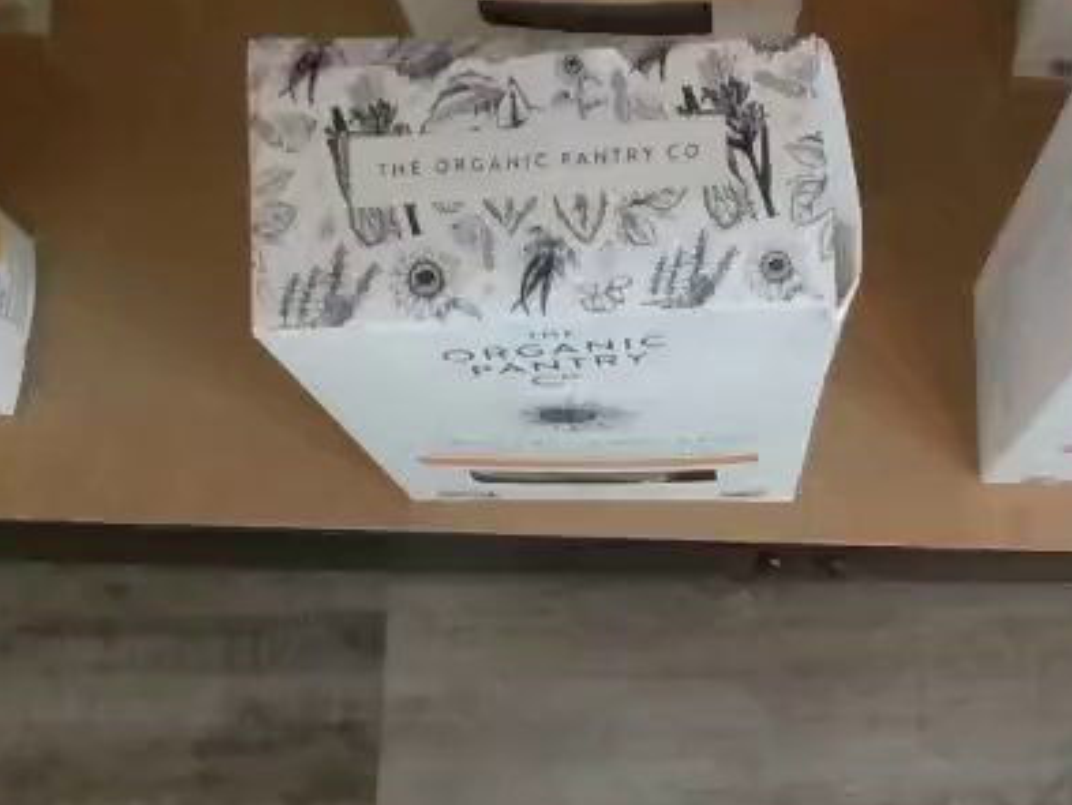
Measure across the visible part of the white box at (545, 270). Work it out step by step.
Physical size: about 12.3 cm
Edge pixels: (255, 270), (857, 270)
Apparent size = 857 - 255 = 602 px
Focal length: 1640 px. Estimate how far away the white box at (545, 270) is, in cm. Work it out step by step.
Depth = focal length * physical size / apparent size = 1640 * 12.3 / 602 = 33.5 cm
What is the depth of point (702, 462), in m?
0.454
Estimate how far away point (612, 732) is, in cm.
56.8
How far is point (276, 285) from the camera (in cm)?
33.4
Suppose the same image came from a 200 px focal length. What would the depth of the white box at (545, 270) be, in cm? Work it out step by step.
Depth = focal length * physical size / apparent size = 200 * 12.3 / 602 = 4.1 cm
